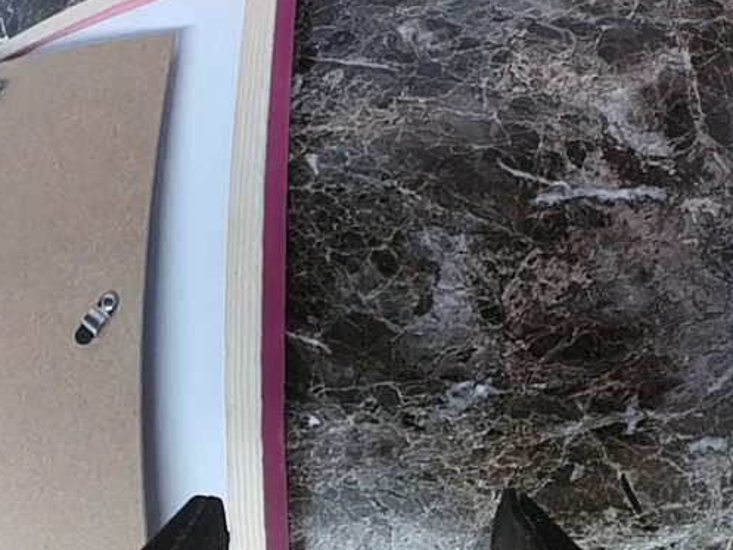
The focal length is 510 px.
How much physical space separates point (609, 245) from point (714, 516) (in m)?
0.105

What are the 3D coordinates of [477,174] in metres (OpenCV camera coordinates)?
(0.039, -0.035, 0.171)

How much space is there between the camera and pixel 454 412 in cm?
16.4

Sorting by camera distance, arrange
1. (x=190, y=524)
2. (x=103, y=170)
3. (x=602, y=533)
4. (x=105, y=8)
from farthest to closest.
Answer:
1. (x=105, y=8)
2. (x=103, y=170)
3. (x=602, y=533)
4. (x=190, y=524)

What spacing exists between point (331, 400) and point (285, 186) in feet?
0.266

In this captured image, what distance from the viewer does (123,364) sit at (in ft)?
0.516

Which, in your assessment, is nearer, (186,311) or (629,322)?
(629,322)

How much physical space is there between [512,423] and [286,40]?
0.558ft

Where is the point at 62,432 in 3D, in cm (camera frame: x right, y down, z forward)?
(-10.7, 5.6, 15.1)

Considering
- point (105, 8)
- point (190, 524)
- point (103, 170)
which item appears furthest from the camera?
point (105, 8)

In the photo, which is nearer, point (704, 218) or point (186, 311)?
point (704, 218)

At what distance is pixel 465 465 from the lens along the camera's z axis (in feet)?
0.526

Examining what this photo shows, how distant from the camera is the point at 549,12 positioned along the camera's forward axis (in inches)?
6.70

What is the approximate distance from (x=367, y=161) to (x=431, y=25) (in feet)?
0.204

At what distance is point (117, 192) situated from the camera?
0.557 feet

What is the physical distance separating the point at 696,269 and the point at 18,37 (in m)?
0.367

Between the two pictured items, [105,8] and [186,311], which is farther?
[105,8]

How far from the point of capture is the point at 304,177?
0.188m

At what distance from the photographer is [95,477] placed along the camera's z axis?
5.85 inches

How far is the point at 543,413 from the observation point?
15.6cm

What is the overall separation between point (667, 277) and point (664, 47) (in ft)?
0.291

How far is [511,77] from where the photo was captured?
172mm

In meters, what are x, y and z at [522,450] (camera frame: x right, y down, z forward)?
(0.052, 0.058, 0.156)
